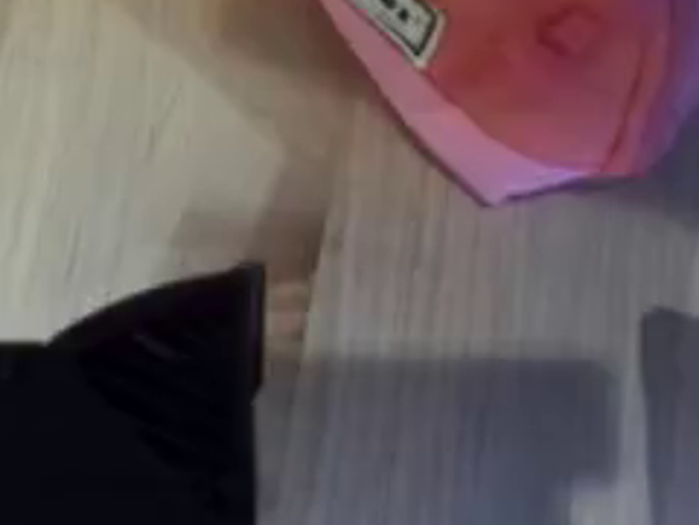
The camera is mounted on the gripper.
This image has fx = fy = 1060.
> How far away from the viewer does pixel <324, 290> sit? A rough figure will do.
10 inches
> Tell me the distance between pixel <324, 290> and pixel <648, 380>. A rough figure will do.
3 inches
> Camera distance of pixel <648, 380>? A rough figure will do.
10 inches
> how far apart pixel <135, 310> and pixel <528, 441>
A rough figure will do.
5 inches
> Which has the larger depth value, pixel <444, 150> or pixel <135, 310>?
pixel <444, 150>
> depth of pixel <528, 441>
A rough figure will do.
10 inches
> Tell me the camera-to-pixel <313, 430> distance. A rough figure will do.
10 inches
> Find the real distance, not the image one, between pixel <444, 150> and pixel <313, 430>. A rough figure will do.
3 inches
